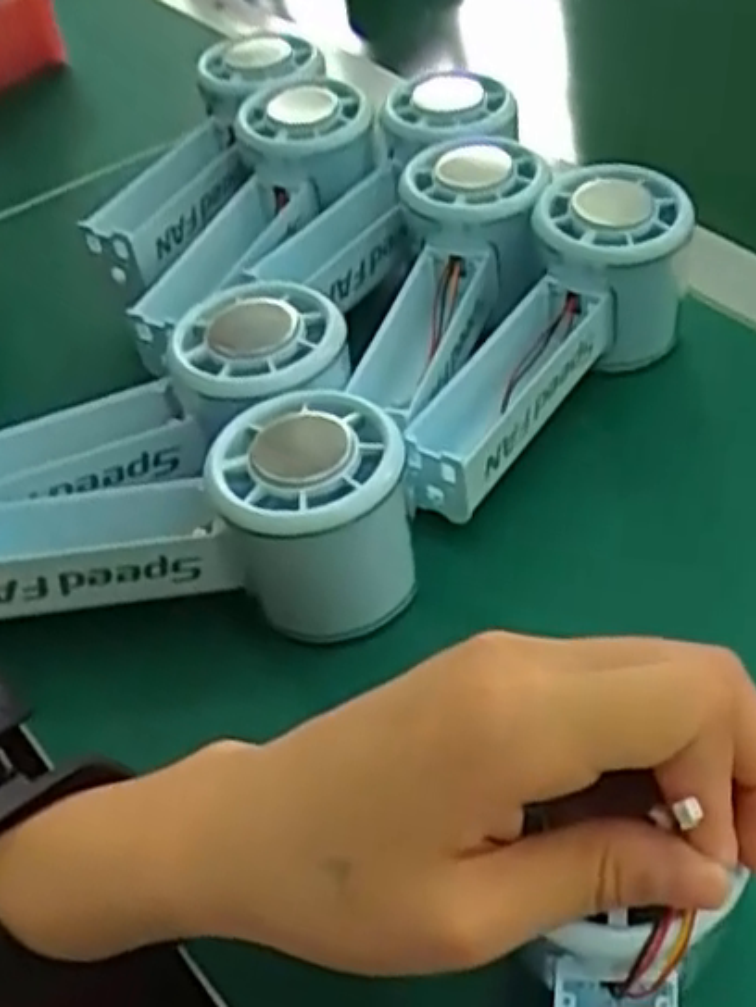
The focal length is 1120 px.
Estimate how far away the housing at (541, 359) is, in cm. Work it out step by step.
Opposite edges: (663, 174), (460, 523)
Physical size ≈ 14.2 cm
Size in the image = √((663 - 460)² + (523 - 174)²) = 404 px
Depth = focal length · physical size / size in the image = 1120 · 14.2 / 404 = 39.4 cm
